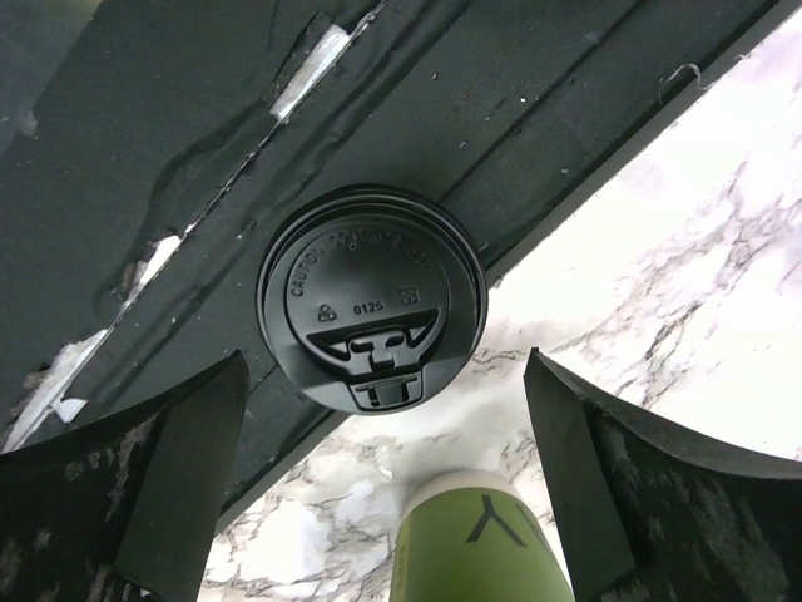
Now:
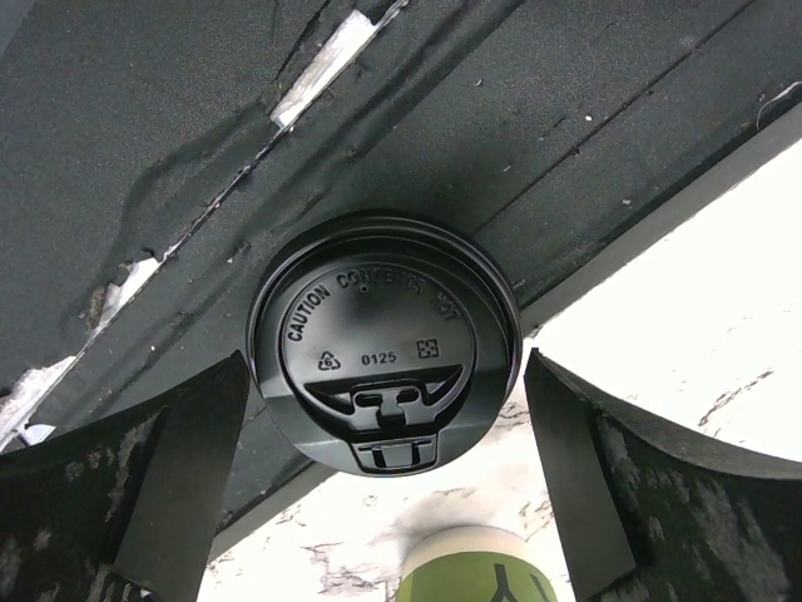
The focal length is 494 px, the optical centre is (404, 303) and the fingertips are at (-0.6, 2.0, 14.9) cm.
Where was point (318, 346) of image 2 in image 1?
[317, 300]
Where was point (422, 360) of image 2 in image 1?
[405, 306]
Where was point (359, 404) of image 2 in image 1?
[353, 350]
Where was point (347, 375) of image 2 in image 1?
[343, 325]
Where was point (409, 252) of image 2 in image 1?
[387, 213]
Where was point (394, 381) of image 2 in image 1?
[382, 327]
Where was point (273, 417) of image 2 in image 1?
[283, 367]
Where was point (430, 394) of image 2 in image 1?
[414, 339]
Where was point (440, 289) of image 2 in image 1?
[415, 242]
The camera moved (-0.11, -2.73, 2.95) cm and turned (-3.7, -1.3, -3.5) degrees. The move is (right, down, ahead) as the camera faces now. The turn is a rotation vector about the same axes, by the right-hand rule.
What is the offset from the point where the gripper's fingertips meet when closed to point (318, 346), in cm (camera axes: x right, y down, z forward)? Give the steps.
In image 1: (317, 300)
Lens distortion: small
Without the rotation = (317, 300) rotated by (3.7, 1.3, 3.5) degrees = (330, 263)
Shift in y = 263 - 346 = -83 px
Pixels from centre = 263 - 303 = -40 px
Depth = (focal length * move down - pixels from centre * move ahead) / shift = (494 * (-2.73) - (-40) * 2.95) / (-83) = (-1348.62 - (-118)) / (-83) = -1230.62 / (-83) = 14.8 cm
Right of the camera = (x - centre x) * depth / focal length = (318 - 404) * 14.8 / 494 = -2.6 cm
Down from the camera = (y - centre y) * depth / focal length = (346 - 303) * 14.8 / 494 = 1.3 cm
Offset = (right, down, depth) - fingertips = (-2.6, 1.3, 14.8) - (-0.6, 2.0, 14.9) = (-2.0, -0.7, -0.1) cm
Is that point where the fingertips would close? yes
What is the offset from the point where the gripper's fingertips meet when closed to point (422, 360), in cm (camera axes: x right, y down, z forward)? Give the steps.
In image 1: (405, 306)
Lens distortion: small
Without the rotation = (405, 306) rotated by (3.7, 1.3, 3.5) degrees = (417, 274)
Shift in y = 274 - 360 = -86 px
Pixels from centre = 274 - 303 = -29 px
Depth = (focal length * move down - pixels from centre * move ahead) / shift = (494 * (-2.73) - (-29) * 2.95) / (-86) = (-1348.62 - (-85.55)) / (-86) = -1263.07 / (-86) = 14.7 cm
Right of the camera = (x - centre x) * depth / focal length = (422 - 404) * 14.7 / 494 = 0.5 cm
Down from the camera = (y - centre y) * depth / focal length = (360 - 303) * 14.7 / 494 = 1.7 cm
Offset = (right, down, depth) - fingertips = (0.5, 1.7, 14.7) - (-0.6, 2.0, 14.9) = (1.1, -0.3, -0.2) cm
Is that point where the fingertips would close? yes
